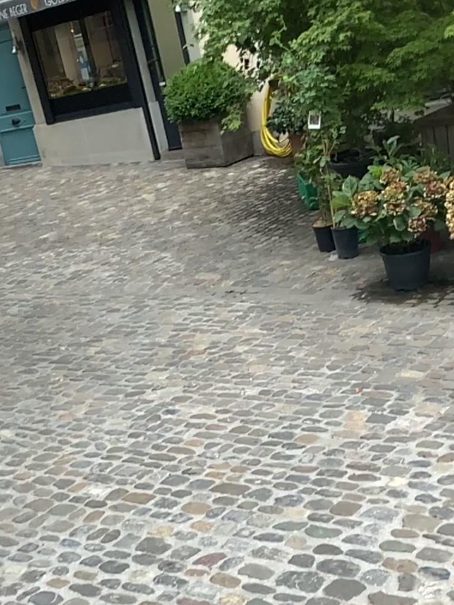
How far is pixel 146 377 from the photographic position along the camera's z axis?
498 cm

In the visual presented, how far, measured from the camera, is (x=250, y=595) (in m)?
2.87

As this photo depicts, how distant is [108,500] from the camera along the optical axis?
3690 millimetres

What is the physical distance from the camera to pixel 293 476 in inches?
141
